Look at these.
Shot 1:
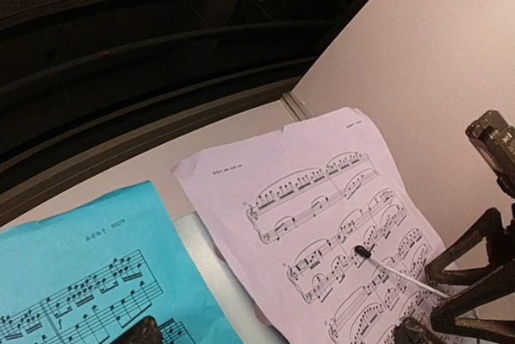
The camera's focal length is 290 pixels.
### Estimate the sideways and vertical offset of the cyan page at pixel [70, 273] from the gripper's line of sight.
left 4 inches, up 0 inches

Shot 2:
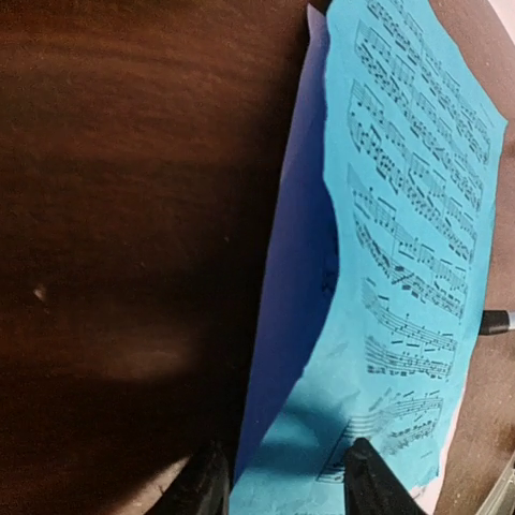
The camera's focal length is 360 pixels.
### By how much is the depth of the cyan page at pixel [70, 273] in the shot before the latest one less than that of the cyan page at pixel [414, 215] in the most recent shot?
3 inches

